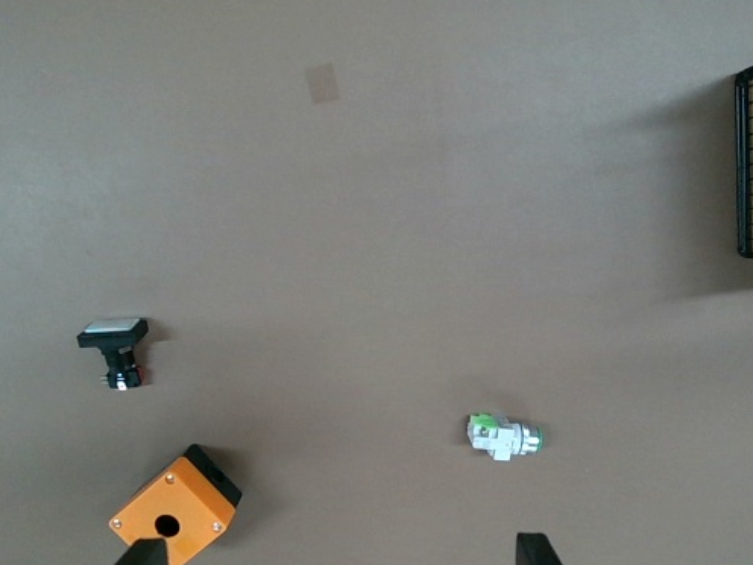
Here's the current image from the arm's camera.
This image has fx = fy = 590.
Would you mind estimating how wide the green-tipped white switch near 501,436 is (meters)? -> 0.038
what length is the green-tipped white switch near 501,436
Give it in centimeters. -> 6.9
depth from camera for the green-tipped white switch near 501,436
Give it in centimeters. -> 51.7
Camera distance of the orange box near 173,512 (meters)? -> 0.498
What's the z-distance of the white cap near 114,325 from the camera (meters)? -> 0.509
